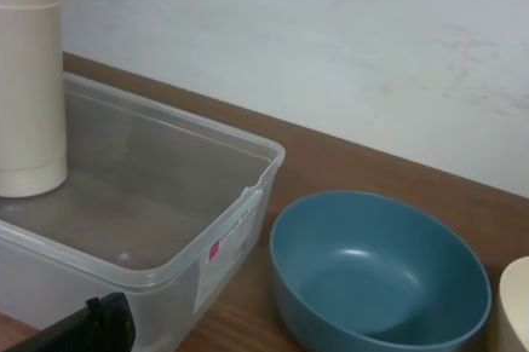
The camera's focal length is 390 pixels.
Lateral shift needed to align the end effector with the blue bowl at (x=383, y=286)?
0.054 meters to the right
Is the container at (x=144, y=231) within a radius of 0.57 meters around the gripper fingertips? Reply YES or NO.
YES
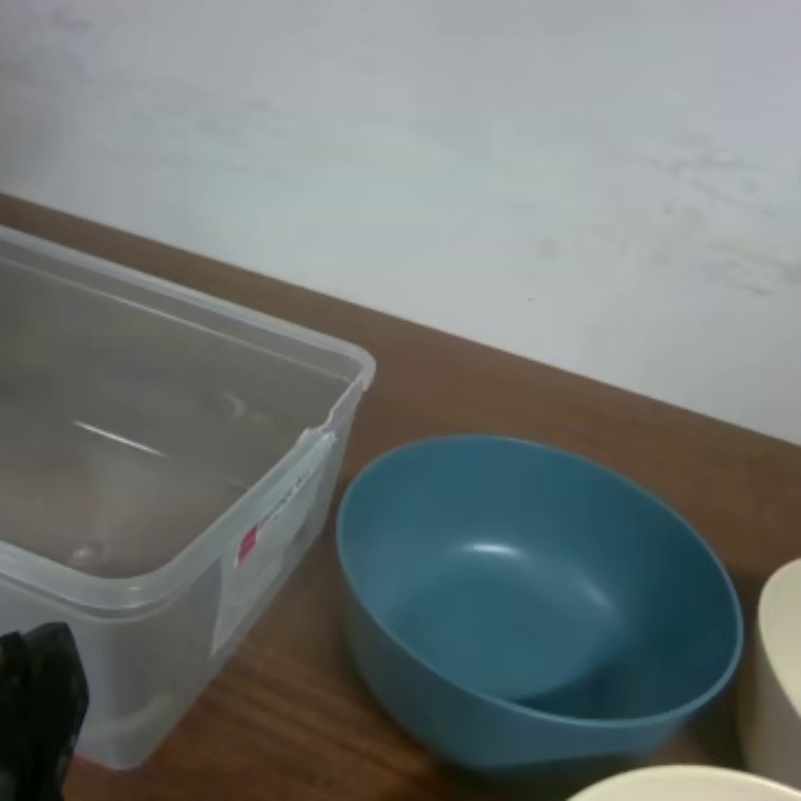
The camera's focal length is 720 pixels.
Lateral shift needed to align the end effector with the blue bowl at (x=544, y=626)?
0.053 meters to the right
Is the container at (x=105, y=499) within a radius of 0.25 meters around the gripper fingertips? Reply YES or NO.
NO
